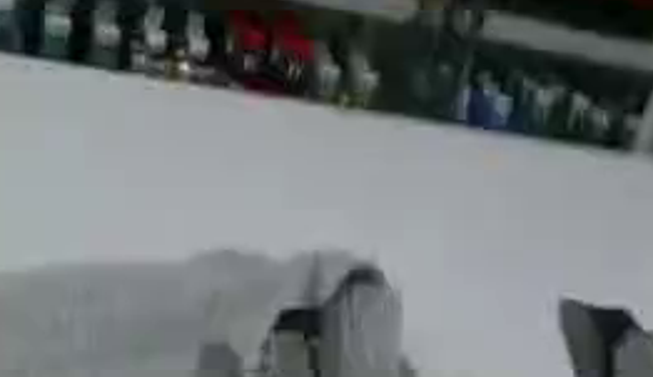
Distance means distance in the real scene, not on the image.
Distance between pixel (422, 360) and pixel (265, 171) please 17.2 cm
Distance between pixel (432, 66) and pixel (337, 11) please 30.7 cm
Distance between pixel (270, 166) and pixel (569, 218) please 19.9 cm
